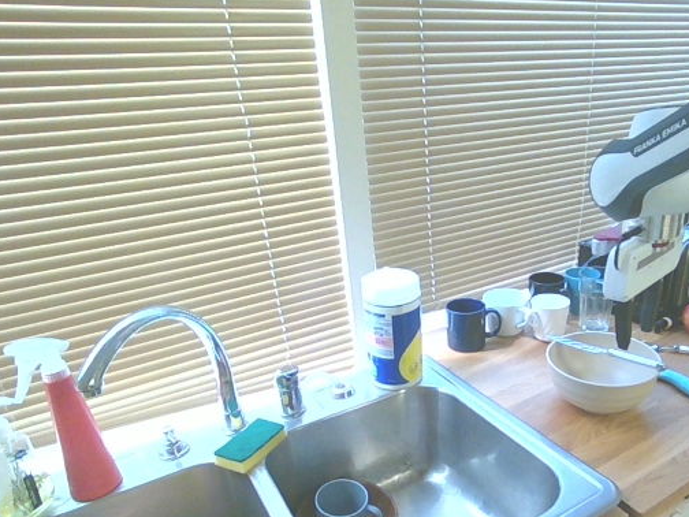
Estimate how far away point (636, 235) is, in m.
0.77
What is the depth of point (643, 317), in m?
0.89
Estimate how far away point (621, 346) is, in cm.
83.9
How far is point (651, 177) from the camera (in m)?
0.59
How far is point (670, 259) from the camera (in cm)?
84.9
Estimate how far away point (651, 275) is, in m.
0.81
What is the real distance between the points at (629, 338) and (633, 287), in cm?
9.3
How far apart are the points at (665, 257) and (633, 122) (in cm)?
21.3
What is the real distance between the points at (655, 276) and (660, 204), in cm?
19.4
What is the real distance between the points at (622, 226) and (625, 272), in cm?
8.4
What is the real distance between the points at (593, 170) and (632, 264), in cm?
15.4
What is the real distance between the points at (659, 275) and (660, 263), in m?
0.02
